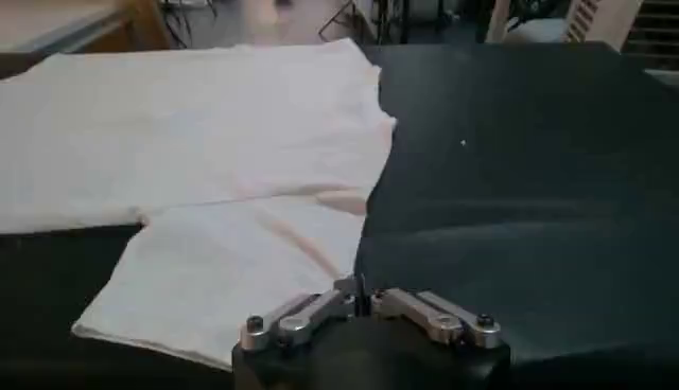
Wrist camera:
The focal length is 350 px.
Query: Estimate the camera's range to the spot at (45,211).
(1) 356 millimetres (2) 620 millimetres
Result: (1)
Query: From where this photo was taken, how far away is the spot at (605,89)?
(1) 324 millimetres (2) 492 millimetres (3) 214 millimetres
Result: (2)
Query: How far is the spot at (301,133) away from the spot at (605,89)?
(1) 92 millimetres (2) 201 millimetres (3) 440 millimetres
Result: (3)
Query: Distance of the spot at (342,160) from the lens?
(1) 389 millimetres (2) 794 millimetres
Result: (1)
